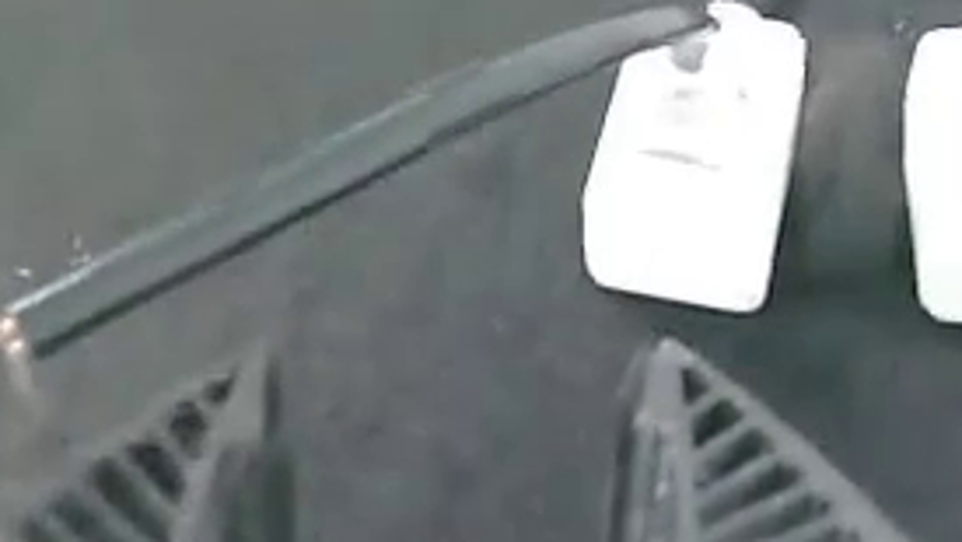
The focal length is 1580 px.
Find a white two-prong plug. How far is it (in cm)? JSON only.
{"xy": [687, 183], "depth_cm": 25.2}
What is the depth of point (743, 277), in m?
0.250
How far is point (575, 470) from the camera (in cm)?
23.2
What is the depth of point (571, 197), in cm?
26.5
